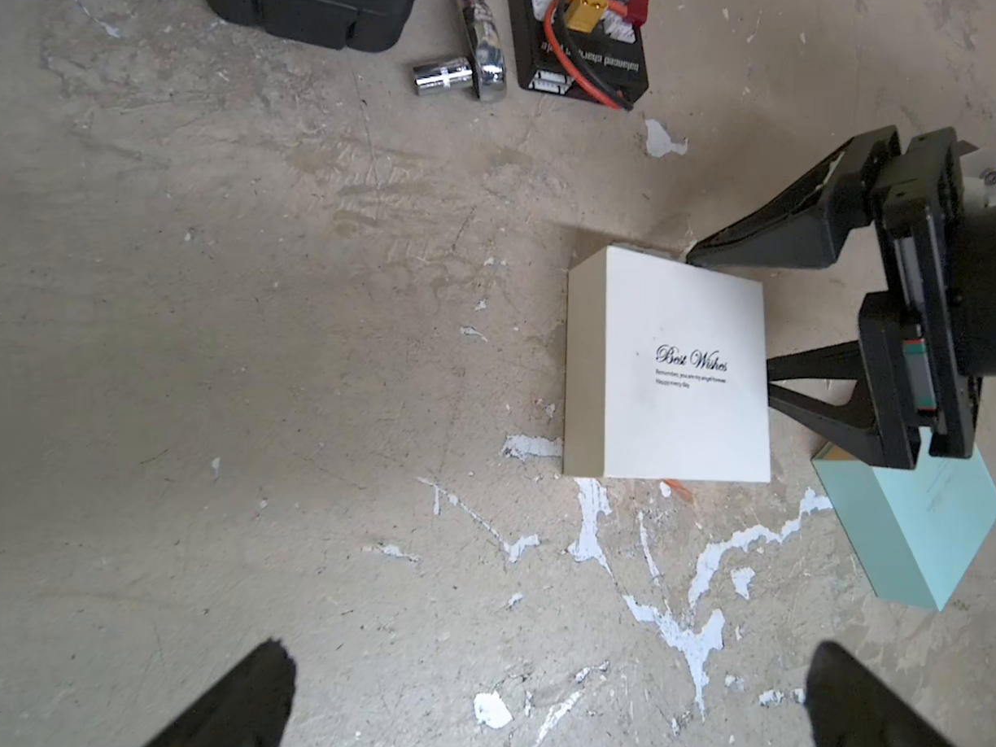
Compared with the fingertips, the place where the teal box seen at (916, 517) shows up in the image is higher.
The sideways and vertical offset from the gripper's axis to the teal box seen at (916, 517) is 19.7 cm to the right and 11.4 cm down.
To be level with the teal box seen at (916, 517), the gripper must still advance 16.9 cm.
